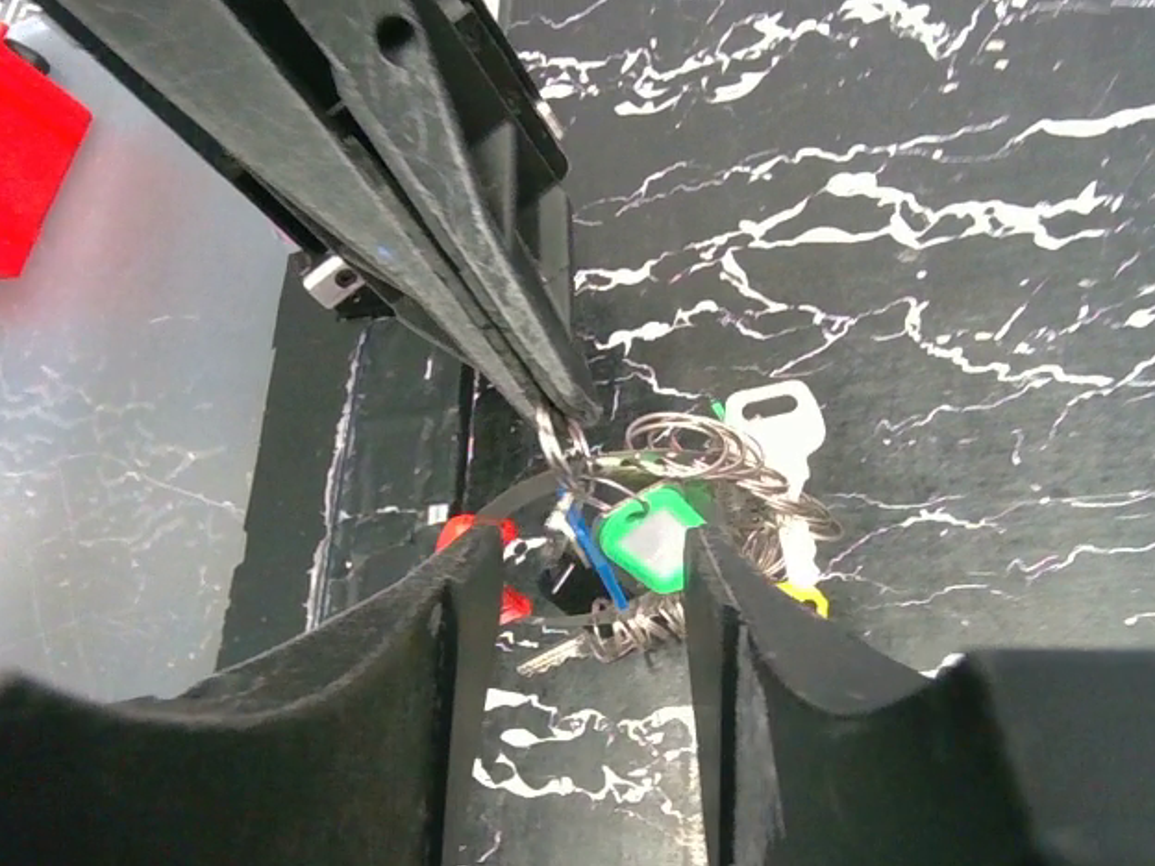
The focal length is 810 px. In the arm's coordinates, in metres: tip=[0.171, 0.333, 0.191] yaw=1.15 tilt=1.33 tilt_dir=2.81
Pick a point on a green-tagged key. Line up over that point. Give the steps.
Green-tagged key: pixel (626, 530)
Where the gripper would land: (754, 680)
Error right in the picture: about -0.001 m
Error up in the picture: about 0.009 m
Picture right, in the arm's axes = (cos(yaw), sin(yaw)) = (cos(1.15), sin(1.15)) = (0.408, 0.913)
Picture up, in the arm's axes = (-sin(yaw), cos(yaw)) = (-0.913, 0.408)
Move = error right * picture right + error up * picture up = -0.001 * (0.408, 0.913) + 0.009 * (-0.913, 0.408) = (-0.009, 0.003) m
Target = tip + move = (0.171, 0.333) + (-0.009, 0.003) = (0.162, 0.336) m
Length of the move = sqrt((-0.009)^2 + 0.003^2) = 0.009 m
Already lined up (within 0.02 m)? 0.009 < 0.02, so yes
